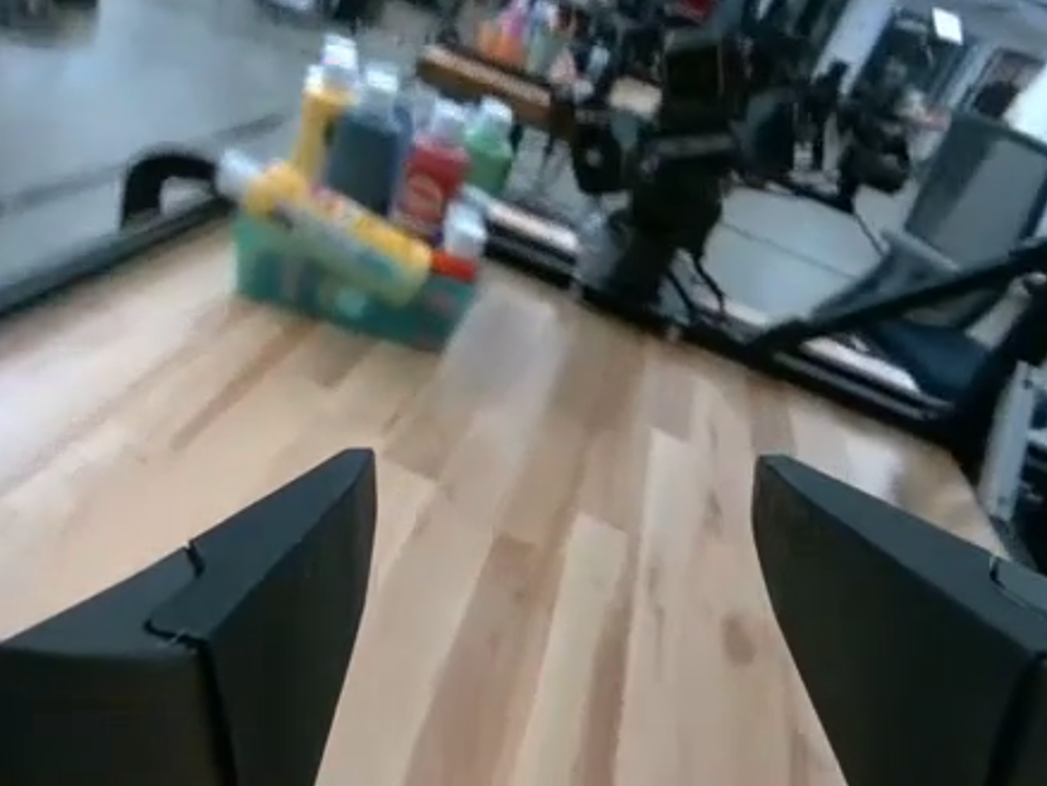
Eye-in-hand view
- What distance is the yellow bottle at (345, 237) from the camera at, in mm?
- 558 mm.
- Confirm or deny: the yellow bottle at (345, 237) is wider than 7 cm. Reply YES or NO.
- NO.
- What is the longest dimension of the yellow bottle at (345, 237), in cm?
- 16.6 cm.
